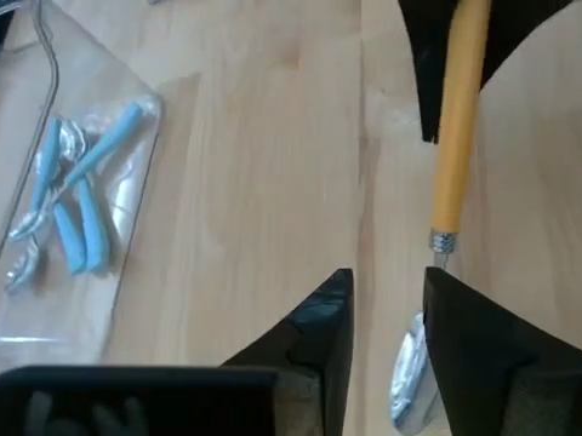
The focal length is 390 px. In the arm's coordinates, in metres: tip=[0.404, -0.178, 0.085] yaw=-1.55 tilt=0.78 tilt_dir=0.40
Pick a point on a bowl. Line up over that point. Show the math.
Bowl: at (408, 371)
Spot straight below the gripper: (435, 324)
Error right in the image ≈ -0.014 m
Error up in the image ≈ -0.021 m
Image right, in the arm's axes = (cos(yaw), sin(yaw)) = (cos(-1.55), sin(-1.55)) = (0.021, -1.000)
Image up, in the arm's axes = (-sin(yaw), cos(yaw)) = (1.000, 0.021)
Move = error right * image right + error up * image up = -0.014 * (0.021, -1.000) + (-0.021) * (1.000, 0.021) = (-0.021, 0.014) m
New position = tip + move = (0.404, -0.178) + (-0.021, 0.014) = (0.383, -0.164) m
Distance to move = sqrt((-0.021)^2 + 0.014^2) = 0.025 m
Already lined up (within 0.02 m)? 0.025 >= 0.02, so no
